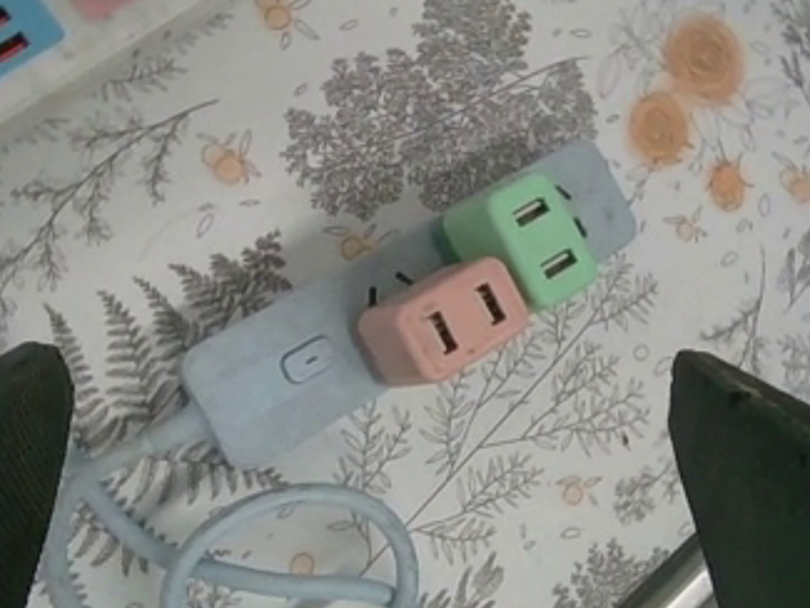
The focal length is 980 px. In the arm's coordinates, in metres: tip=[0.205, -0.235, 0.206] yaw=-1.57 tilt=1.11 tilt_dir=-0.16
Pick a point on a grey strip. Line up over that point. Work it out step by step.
Grey strip: pixel (280, 367)
Spot straight below the gripper: (206, 413)
Gap right in the picture ≈ 0.024 m
Gap up in the picture ≈ 0.016 m
Picture right, in the arm's axes = (cos(yaw), sin(yaw)) = (cos(-1.57), sin(-1.57)) = (0.001, -1.000)
Picture up, in the arm's axes = (-sin(yaw), cos(yaw)) = (1.000, 0.001)
Move = gap right × picture right + gap up × picture up = 0.024 × (0.001, -1.000) + 0.016 × (1.000, 0.001) = (0.016, -0.024) m
Target = tip + move = (0.205, -0.235) + (0.016, -0.024) = (0.221, -0.259) m
Distance to move = √(0.016² + (-0.024)²) = 0.029 m
Lined up before moving (within 0.02 m)? 0.029 ≥ 0.02, so no
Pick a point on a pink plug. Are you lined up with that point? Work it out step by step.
Pink plug: pixel (442, 325)
Spot straight below the gripper: (206, 413)
Gap right in the picture ≈ 0.062 m
Gap up in the picture ≈ 0.025 m
Picture right, in the arm's axes = (cos(yaw), sin(yaw)) = (cos(-1.57), sin(-1.57)) = (0.001, -1.000)
Picture up, in the arm's axes = (-sin(yaw), cos(yaw)) = (1.000, 0.001)
Move = gap right × picture right + gap up × picture up = 0.062 × (0.001, -1.000) + 0.025 × (1.000, 0.001) = (0.025, -0.062) m
Target = tip + move = (0.205, -0.235) + (0.025, -0.062) = (0.230, -0.297) m
Distance to move = √(0.025² + (-0.062)²) = 0.067 m
Lined up (within 0.02 m)? 0.067 ≥ 0.02, so no
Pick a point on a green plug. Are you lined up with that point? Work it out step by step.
Green plug: pixel (539, 240)
Spot straight below the gripper: (206, 413)
Gap right in the picture ≈ 0.093 m
Gap up in the picture ≈ 0.052 m
Picture right, in the arm's axes = (cos(yaw), sin(yaw)) = (cos(-1.57), sin(-1.57)) = (0.001, -1.000)
Picture up, in the arm's axes = (-sin(yaw), cos(yaw)) = (1.000, 0.001)
Move = gap right × picture right + gap up × picture up = 0.093 × (0.001, -1.000) + 0.052 × (1.000, 0.001) = (0.052, -0.093) m
Target = tip + move = (0.205, -0.235) + (0.052, -0.093) = (0.257, -0.328) m
Distance to move = √(0.052² + (-0.093)²) = 0.107 m
Lined up (within 0.02 m)? 0.107 ≥ 0.02, so no
